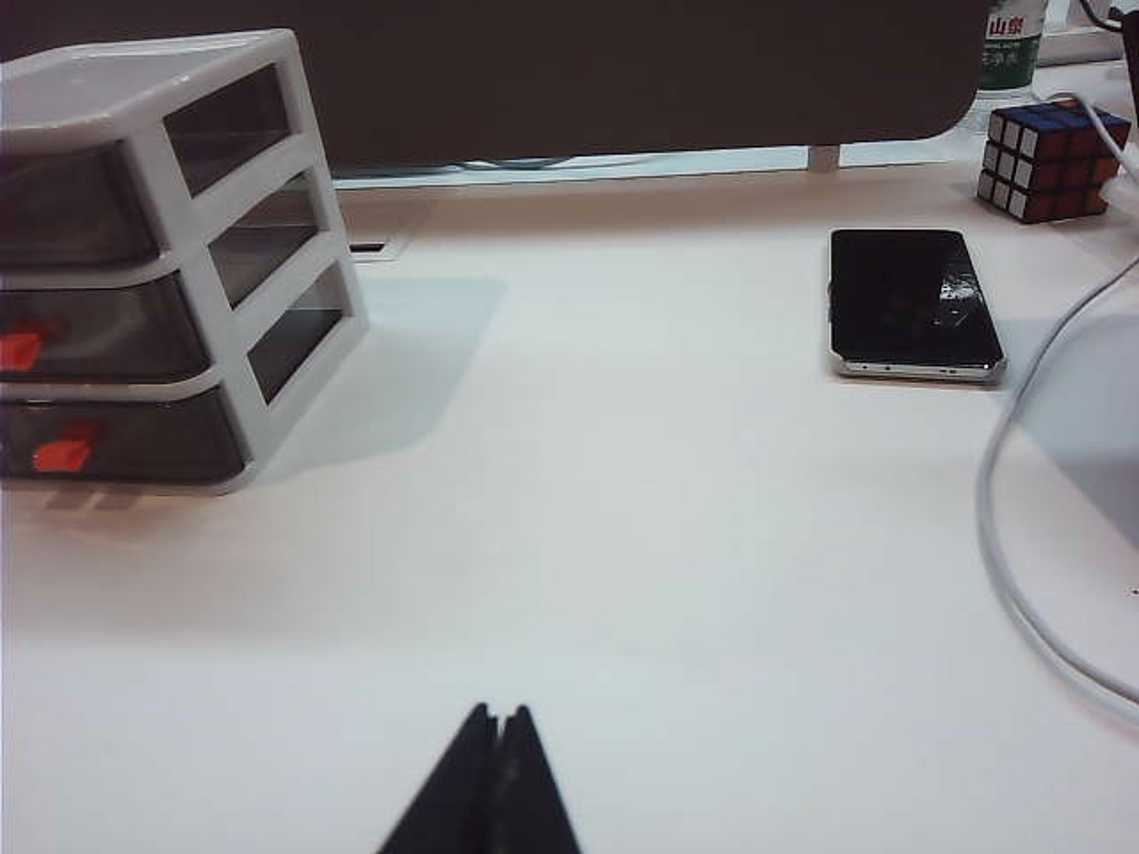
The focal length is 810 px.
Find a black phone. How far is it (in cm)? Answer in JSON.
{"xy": [912, 319], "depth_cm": 40.9}
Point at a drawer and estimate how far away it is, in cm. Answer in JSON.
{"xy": [125, 443], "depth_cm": 33.9}
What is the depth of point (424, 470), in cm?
35.7
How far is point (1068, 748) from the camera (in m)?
0.227
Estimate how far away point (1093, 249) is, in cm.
48.0
